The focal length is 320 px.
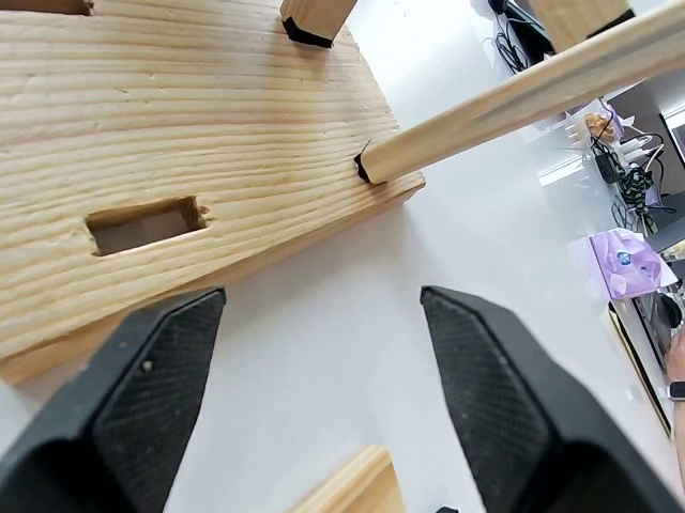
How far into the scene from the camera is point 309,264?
0.16 m

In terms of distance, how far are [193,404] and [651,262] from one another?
697mm

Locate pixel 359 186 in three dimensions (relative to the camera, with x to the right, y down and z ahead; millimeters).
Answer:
(13, -46, 167)

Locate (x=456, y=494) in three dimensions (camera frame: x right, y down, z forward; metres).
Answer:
(0.064, 0.115, 0.171)

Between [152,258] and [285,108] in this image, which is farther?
[285,108]

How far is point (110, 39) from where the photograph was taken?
0.363 feet

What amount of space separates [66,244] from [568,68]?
0.17 meters

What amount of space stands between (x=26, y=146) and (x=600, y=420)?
143 millimetres

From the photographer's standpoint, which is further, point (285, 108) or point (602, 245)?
point (602, 245)

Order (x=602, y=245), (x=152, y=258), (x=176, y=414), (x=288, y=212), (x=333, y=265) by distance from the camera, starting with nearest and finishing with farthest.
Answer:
(x=176, y=414) < (x=152, y=258) < (x=288, y=212) < (x=333, y=265) < (x=602, y=245)

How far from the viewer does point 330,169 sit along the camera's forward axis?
15.8 centimetres

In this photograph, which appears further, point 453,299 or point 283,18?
point 283,18

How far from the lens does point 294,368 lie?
139 millimetres

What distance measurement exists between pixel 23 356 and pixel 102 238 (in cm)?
3.7

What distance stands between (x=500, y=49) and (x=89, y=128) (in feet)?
2.05

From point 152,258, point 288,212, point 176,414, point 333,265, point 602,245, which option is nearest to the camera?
point 176,414

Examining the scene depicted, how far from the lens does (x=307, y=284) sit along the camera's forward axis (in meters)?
0.16

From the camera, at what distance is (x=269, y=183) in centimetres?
13.4

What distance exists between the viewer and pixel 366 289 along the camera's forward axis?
0.18 meters

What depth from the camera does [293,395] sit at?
0.13 metres

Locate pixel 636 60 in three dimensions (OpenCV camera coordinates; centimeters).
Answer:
(9.8, -7.0, 10.3)

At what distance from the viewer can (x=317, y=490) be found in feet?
0.41

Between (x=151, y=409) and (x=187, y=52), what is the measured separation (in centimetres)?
13.3
